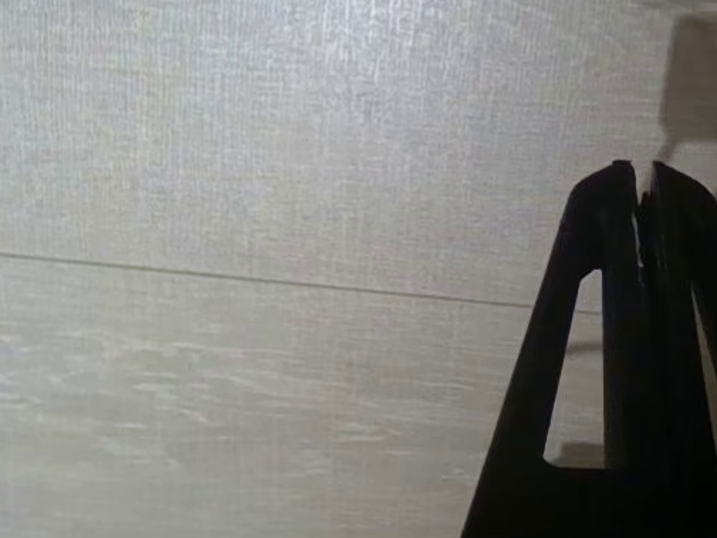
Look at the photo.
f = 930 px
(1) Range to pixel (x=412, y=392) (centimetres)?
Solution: 52.3 cm
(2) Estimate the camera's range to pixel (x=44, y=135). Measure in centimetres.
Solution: 51.5 cm
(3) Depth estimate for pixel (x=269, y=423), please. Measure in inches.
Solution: 21.5 in
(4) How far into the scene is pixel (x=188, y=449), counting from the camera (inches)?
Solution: 22.1 in
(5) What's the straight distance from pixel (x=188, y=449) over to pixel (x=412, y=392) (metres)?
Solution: 0.135 m
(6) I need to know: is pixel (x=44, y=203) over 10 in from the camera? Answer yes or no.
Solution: yes
